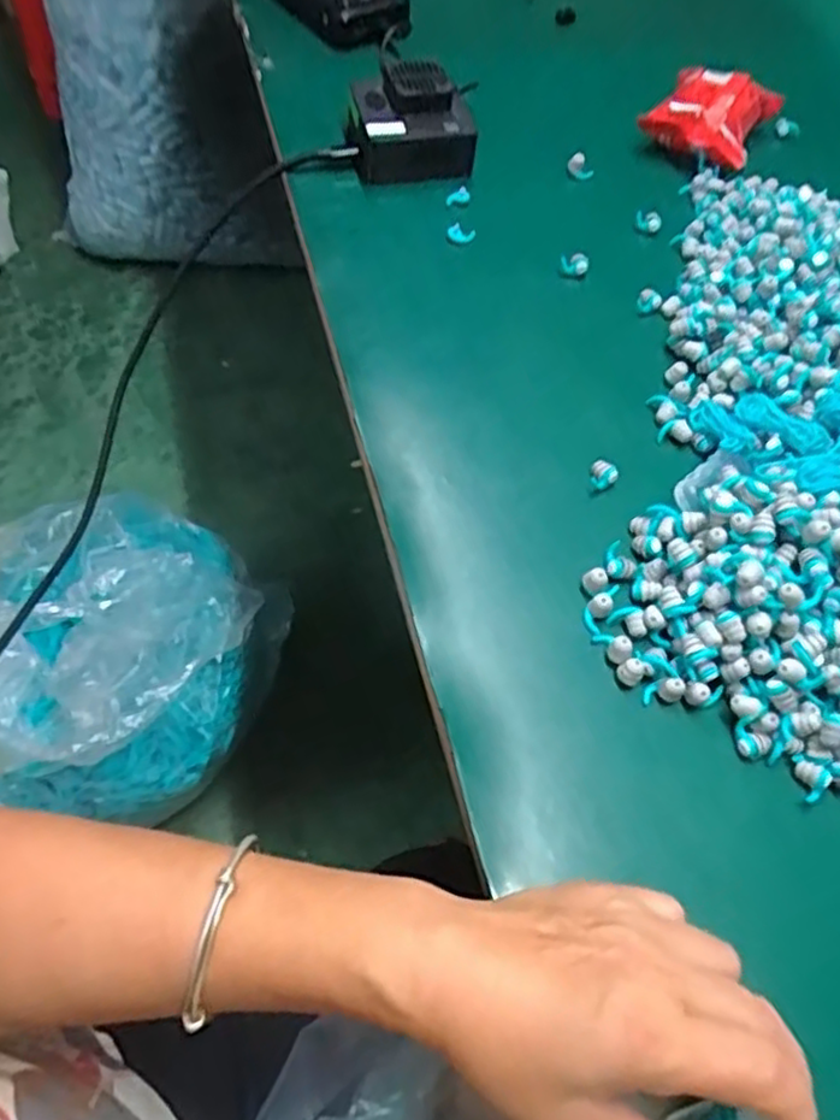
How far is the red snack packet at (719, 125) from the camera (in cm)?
58.1
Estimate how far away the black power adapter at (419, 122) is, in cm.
53.3
